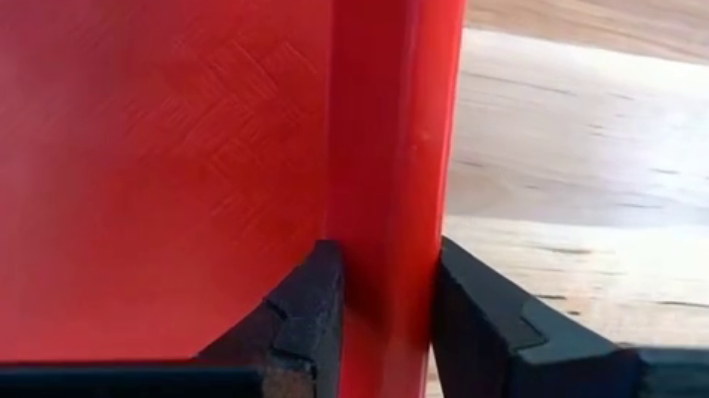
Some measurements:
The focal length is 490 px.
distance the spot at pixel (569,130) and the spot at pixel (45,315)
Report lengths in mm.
135 millimetres

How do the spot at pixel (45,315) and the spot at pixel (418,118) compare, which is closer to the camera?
the spot at pixel (418,118)

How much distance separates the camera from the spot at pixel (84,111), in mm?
105 millimetres

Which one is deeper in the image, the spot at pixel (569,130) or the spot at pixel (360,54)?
the spot at pixel (569,130)

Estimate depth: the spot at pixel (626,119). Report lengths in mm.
120 millimetres

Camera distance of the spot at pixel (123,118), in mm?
106 millimetres

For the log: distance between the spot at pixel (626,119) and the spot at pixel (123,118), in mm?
120 millimetres

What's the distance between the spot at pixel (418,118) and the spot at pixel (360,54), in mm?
20 millimetres

